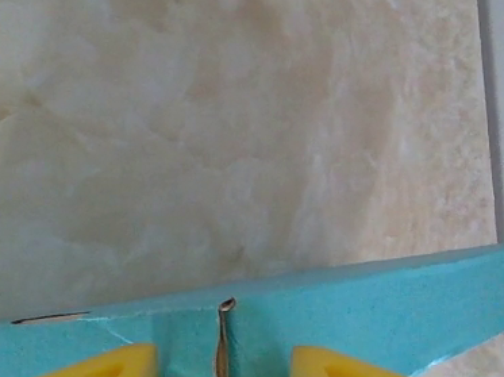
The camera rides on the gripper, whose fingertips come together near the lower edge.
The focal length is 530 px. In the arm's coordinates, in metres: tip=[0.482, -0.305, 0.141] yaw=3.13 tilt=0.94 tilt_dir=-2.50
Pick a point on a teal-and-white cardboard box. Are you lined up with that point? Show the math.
Teal-and-white cardboard box: at (404, 315)
Spot straight below the gripper: (224, 371)
Gap right in the picture ≈ 0.056 m
Gap up in the picture ≈ 0.003 m
Picture right, in the arm's axes = (cos(yaw), sin(yaw)) = (cos(3.13), sin(3.13)) = (-1.000, 0.012)
Picture up, in the arm's axes = (-sin(yaw), cos(yaw)) = (-0.012, -1.000)
Move = gap right × picture right + gap up × picture up = 0.056 × (-1.000, 0.012) + 0.003 × (-0.012, -1.000) = (-0.056, -0.002) m
New position = tip + move = (0.482, -0.305) + (-0.056, -0.002) = (0.426, -0.307) m
Distance to move = √((-0.056)² + (-0.002)²) = 0.056 m
Lined up (within 0.02 m)? 0.056 ≥ 0.02, so no
